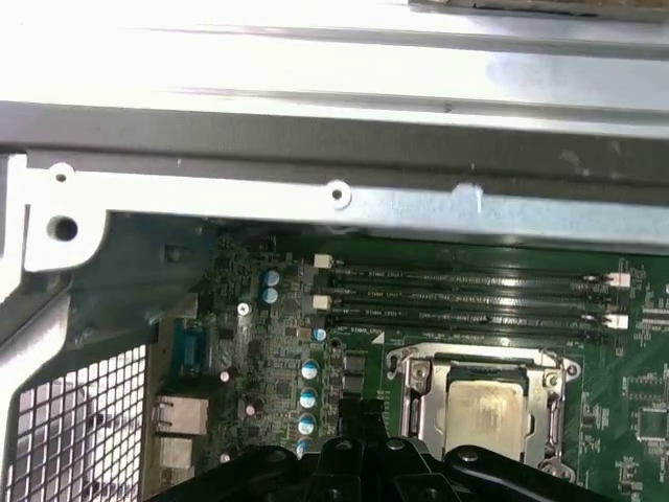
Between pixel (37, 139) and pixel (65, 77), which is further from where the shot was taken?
Pixel (65, 77).
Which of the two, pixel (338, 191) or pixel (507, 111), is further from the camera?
Pixel (507, 111).
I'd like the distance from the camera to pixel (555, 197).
7.2 cm.
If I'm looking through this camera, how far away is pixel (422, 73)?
24.9 cm.
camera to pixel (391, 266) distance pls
22.0 cm.
